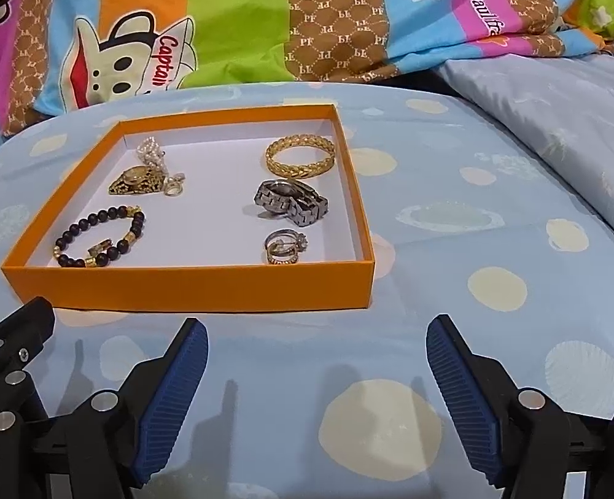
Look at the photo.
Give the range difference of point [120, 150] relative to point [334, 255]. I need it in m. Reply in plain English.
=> The gap is 0.100 meters.
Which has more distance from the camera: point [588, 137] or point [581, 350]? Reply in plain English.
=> Point [588, 137] is deeper.
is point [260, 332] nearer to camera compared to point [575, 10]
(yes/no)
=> yes
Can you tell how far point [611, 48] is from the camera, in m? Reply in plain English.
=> Point [611, 48] sits about 0.601 meters away.
